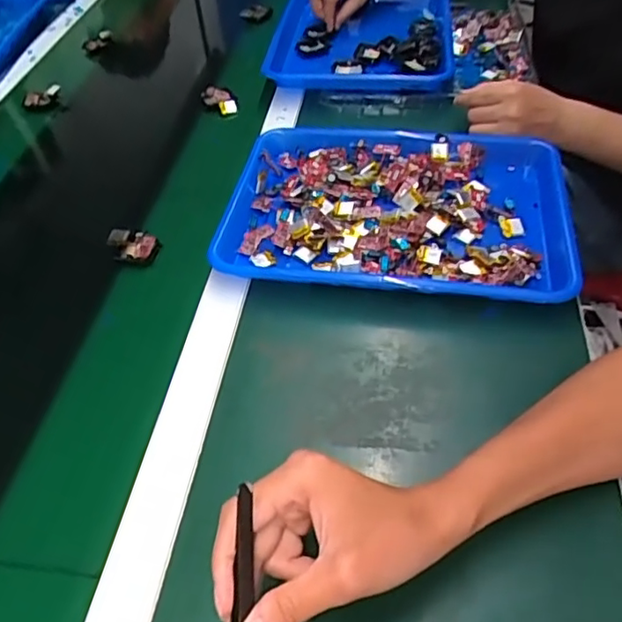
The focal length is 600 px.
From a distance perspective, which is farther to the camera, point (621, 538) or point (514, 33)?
point (514, 33)

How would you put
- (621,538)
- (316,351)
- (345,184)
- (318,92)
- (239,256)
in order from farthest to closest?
(318,92), (345,184), (239,256), (316,351), (621,538)

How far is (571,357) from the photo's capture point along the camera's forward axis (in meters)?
0.49

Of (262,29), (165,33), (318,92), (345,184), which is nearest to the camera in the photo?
(345,184)

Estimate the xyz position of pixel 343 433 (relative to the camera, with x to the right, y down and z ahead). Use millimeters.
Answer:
(24, 92, 450)

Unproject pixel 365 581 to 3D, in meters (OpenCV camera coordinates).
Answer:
(0.028, 0.139, 0.308)

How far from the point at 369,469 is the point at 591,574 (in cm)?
15.4

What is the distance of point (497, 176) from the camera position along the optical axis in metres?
0.66

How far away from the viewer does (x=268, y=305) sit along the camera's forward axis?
0.55m

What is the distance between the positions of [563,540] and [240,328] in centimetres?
29.3

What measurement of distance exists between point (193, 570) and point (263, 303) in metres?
0.24

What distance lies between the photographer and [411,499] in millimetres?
341

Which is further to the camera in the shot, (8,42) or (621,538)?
(8,42)

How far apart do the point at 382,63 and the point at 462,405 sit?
0.51 m

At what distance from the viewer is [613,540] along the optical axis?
0.39m

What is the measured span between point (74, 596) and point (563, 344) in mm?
407

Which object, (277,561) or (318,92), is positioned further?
(318,92)

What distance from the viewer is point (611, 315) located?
856 millimetres

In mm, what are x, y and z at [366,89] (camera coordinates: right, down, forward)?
(72, -285, 773)

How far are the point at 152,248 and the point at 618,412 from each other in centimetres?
44.1

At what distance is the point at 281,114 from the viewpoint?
30.71 inches

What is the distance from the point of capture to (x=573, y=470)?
0.38 m

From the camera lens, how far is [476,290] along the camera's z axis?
51.0cm
